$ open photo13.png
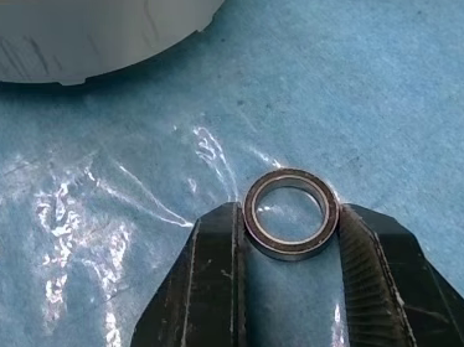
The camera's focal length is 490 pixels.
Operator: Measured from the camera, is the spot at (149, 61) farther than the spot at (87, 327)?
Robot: yes
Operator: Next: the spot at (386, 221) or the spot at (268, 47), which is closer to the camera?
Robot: the spot at (386, 221)
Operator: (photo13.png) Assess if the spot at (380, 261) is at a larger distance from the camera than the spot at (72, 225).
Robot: no
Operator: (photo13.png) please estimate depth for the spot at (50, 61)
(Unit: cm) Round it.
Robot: 11 cm
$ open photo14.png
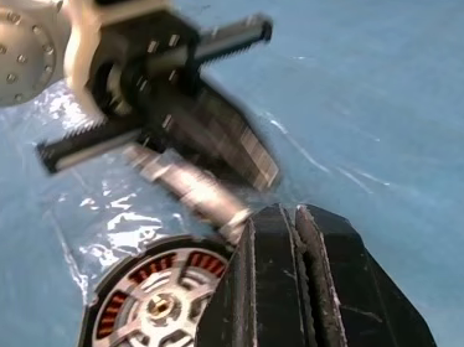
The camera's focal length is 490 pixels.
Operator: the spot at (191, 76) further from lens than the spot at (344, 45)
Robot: no
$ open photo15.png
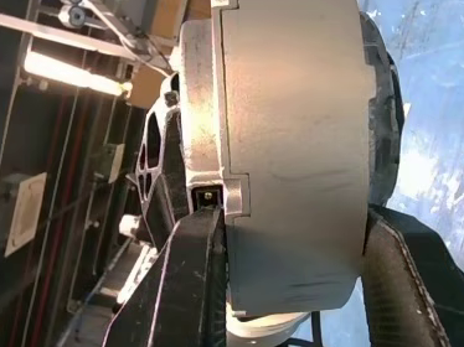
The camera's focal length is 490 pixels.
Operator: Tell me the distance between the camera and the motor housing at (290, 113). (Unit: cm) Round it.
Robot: 9 cm
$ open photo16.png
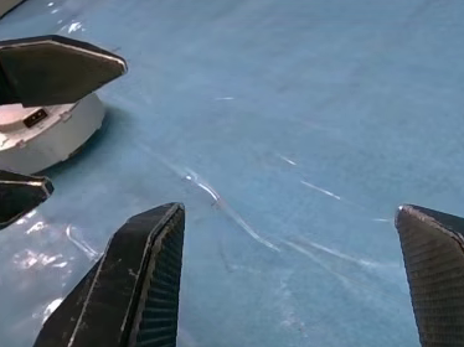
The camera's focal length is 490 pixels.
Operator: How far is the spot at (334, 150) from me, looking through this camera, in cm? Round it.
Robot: 26 cm
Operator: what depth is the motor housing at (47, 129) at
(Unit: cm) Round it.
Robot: 33 cm
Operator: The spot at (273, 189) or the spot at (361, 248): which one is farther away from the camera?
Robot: the spot at (273, 189)
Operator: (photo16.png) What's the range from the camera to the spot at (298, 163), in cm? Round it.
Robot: 26 cm
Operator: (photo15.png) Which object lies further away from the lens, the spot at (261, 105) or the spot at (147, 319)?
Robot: the spot at (261, 105)
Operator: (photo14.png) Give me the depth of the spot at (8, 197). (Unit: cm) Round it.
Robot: 42 cm
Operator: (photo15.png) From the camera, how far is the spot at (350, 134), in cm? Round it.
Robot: 9 cm
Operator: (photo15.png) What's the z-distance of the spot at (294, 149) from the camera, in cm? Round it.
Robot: 9 cm
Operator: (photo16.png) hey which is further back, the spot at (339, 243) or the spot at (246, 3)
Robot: the spot at (246, 3)
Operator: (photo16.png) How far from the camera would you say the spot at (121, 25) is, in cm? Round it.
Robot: 54 cm
